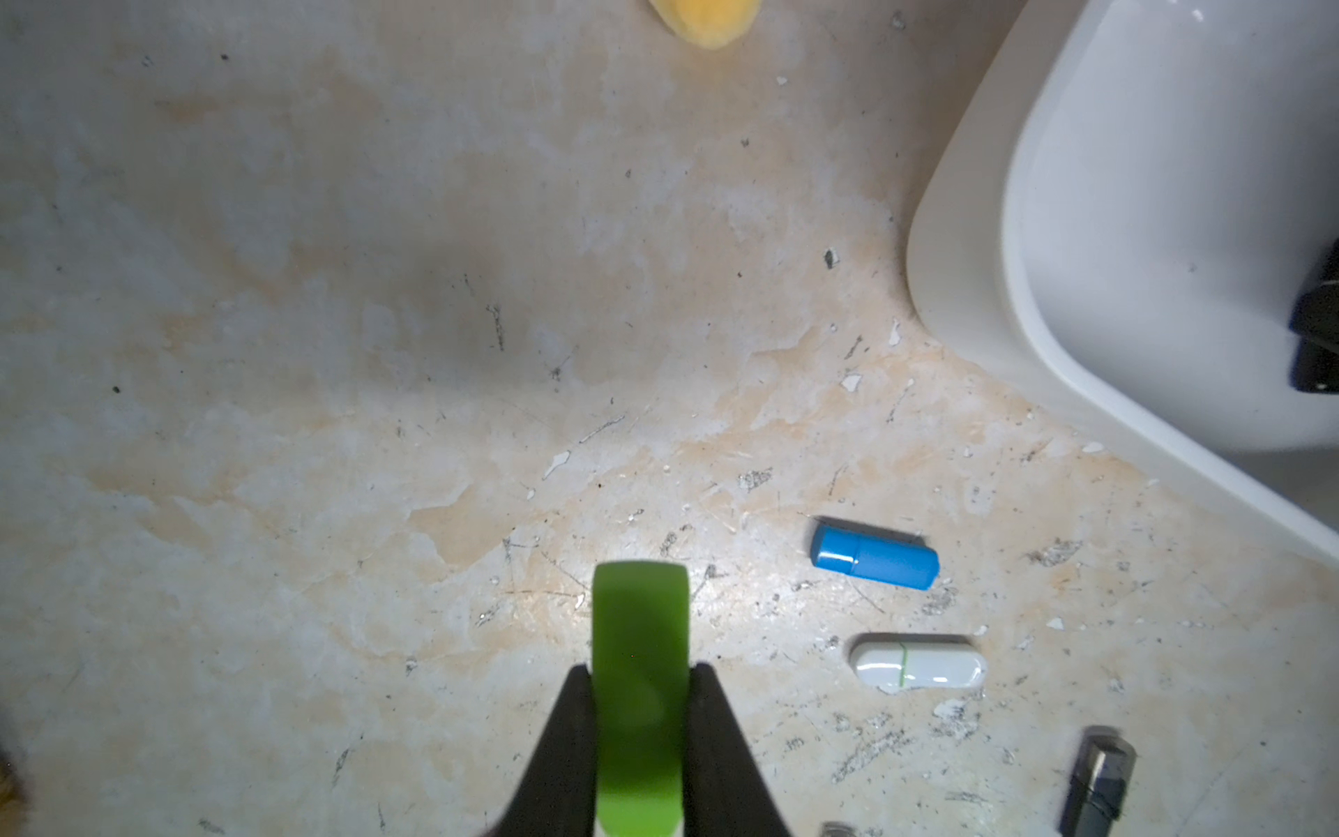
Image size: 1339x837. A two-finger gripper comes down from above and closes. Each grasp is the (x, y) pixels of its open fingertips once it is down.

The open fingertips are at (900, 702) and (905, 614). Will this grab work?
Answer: Yes

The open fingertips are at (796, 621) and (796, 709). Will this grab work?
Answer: No

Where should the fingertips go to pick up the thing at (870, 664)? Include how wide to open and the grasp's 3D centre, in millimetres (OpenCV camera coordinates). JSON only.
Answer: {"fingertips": [[902, 714], [908, 603]], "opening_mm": 49, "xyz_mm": [109, 99, 205]}

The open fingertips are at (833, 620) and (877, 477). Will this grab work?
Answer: Yes

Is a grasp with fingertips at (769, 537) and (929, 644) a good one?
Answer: No

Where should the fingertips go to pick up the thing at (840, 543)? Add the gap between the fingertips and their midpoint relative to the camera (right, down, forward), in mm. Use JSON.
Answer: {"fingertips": [[790, 545], [951, 564]], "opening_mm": 71, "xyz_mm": [90, 54, 197]}

